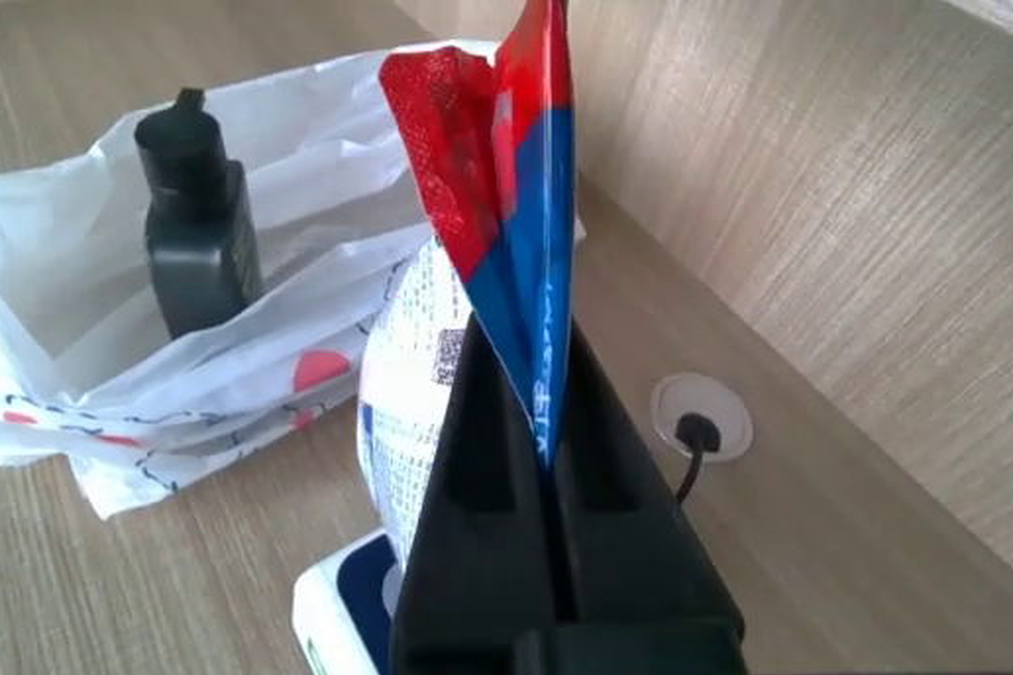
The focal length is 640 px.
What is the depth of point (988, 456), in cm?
30.2
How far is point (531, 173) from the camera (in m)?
0.089
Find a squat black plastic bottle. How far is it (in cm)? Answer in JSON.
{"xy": [197, 228], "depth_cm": 26.3}
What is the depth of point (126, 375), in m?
0.256
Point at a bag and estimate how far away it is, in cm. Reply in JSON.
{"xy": [44, 371], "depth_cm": 24.8}
